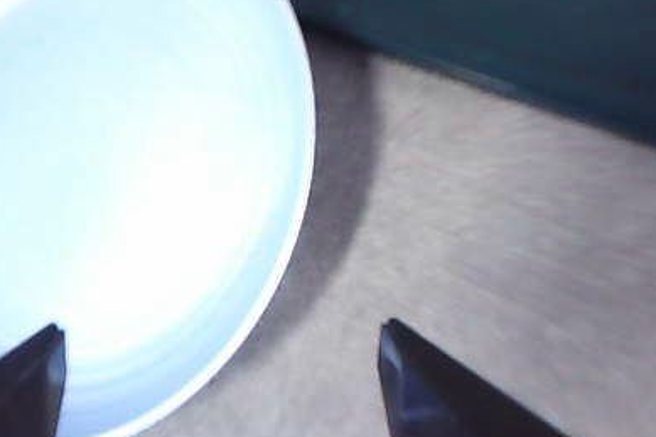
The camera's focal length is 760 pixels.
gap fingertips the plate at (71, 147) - 17.7 centimeters
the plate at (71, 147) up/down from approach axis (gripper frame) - down by 2.6 centimeters
